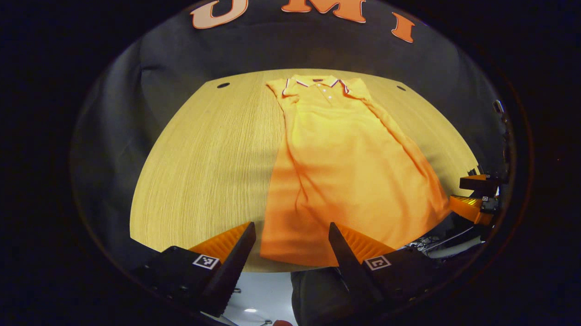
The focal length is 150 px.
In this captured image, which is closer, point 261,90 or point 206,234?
point 206,234

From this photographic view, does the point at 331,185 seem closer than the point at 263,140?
Yes

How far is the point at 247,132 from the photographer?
28.2cm

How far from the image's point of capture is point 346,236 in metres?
0.111

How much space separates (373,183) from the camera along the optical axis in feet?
0.649

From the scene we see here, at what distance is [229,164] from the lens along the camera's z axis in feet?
0.768

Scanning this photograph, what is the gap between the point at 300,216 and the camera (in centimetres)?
17.6

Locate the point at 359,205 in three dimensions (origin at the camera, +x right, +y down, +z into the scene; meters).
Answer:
(0.094, 0.066, 0.178)

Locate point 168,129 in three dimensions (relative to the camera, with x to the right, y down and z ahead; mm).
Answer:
(-356, -112, 312)

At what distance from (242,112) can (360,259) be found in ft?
1.236

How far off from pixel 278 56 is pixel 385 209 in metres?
0.735

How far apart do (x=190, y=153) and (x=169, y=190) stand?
0.318 feet

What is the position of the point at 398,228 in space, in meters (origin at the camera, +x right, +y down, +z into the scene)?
(0.156, 0.106, 0.149)

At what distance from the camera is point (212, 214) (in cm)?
18.0

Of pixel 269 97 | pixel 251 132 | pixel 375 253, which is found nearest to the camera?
pixel 375 253

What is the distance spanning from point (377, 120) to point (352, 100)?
11.3 centimetres

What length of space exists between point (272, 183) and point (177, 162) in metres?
0.212

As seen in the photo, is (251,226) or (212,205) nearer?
(251,226)

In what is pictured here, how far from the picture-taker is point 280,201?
0.629 feet

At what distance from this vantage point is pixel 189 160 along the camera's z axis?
0.242 meters

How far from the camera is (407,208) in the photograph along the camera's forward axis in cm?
16.5

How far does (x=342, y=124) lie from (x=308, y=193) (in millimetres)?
189

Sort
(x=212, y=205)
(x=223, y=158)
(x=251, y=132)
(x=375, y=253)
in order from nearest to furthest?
(x=375, y=253)
(x=212, y=205)
(x=223, y=158)
(x=251, y=132)
